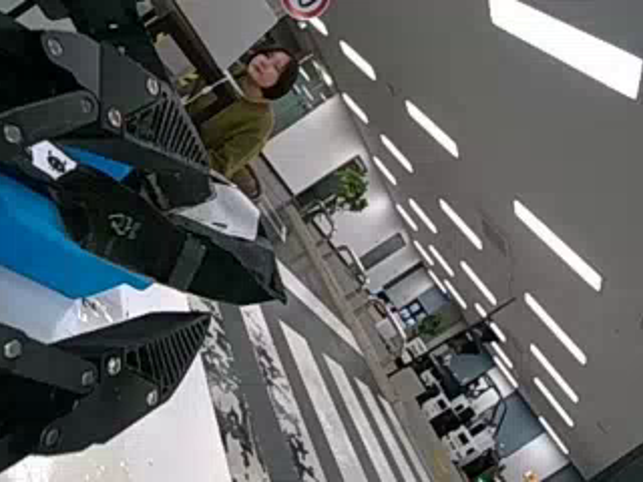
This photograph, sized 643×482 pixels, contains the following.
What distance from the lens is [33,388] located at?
0.454 ft

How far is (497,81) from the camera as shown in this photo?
12.295 ft

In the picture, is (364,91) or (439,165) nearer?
(439,165)

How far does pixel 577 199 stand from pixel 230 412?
3.262 m

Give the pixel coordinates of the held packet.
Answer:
(232,270)

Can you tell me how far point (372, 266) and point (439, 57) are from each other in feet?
15.513

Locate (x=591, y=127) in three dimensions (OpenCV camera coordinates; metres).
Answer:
(1.894, -0.798, 2.910)

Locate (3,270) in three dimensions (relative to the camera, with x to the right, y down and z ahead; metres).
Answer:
(-0.288, 0.026, 0.414)

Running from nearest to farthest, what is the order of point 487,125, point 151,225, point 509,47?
point 151,225 → point 509,47 → point 487,125

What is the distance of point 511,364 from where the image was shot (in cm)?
895.2

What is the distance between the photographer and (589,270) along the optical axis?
4.132m

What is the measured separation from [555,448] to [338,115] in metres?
8.155

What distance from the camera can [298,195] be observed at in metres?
8.086

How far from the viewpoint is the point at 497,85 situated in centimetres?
379.3

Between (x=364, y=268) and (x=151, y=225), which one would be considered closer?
(x=151, y=225)

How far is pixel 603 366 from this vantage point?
17.257 feet

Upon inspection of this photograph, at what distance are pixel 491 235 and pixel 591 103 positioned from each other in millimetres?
3754

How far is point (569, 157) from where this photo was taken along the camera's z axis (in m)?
3.382
